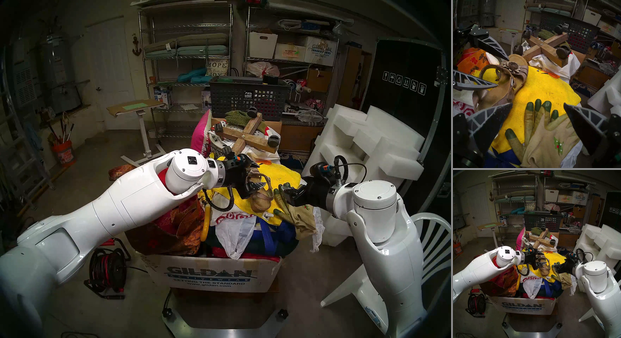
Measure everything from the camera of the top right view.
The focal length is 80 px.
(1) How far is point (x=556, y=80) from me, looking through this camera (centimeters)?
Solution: 37.0 centimeters.
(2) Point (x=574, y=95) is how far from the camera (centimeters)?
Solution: 32.9 centimeters.
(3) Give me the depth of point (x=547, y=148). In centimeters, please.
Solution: 16.4 centimeters.
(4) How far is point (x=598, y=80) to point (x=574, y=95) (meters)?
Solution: 1.654 meters.
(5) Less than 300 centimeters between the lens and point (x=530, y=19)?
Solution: Yes.
